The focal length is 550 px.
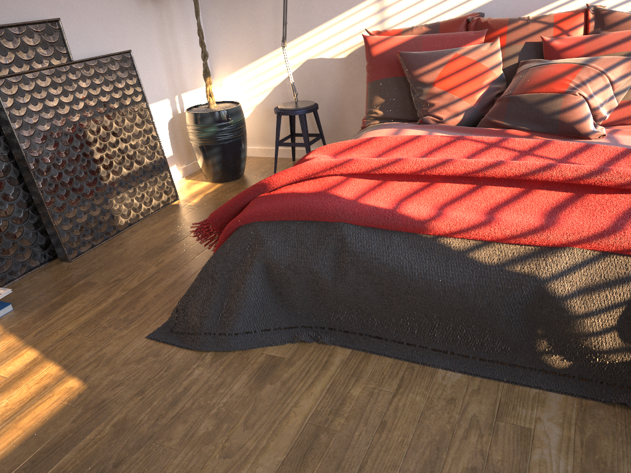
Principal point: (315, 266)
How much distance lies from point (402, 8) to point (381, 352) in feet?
8.80

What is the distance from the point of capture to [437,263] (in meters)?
1.91

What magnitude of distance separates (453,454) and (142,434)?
1008 millimetres

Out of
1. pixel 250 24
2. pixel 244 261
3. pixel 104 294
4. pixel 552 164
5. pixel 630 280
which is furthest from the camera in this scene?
pixel 250 24

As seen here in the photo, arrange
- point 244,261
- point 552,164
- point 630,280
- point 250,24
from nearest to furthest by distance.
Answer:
point 630,280 < point 552,164 < point 244,261 < point 250,24

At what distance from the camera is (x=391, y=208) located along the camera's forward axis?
6.65 ft

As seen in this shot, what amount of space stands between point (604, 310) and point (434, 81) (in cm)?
179

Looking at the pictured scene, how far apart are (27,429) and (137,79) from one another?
2459 mm

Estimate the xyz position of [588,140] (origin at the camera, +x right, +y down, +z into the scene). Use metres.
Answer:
(1.28, -0.59, 2.55)

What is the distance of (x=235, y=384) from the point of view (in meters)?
2.01

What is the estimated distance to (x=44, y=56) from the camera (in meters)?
3.04

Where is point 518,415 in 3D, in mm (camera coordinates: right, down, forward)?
(648, 475, 1741)

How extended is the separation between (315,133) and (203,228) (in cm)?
206

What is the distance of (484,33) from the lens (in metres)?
3.26

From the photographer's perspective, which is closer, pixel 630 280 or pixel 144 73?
pixel 630 280

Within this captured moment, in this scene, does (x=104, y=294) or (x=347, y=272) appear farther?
(x=104, y=294)

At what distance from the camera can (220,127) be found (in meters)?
3.92

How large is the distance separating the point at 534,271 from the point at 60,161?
8.45ft

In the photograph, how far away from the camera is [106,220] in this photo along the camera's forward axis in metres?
3.35

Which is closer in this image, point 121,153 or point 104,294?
point 104,294

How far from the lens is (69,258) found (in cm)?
311

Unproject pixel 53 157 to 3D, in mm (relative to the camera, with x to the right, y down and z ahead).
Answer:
(-1450, -602, 3025)

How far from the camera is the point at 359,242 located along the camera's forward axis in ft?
6.61
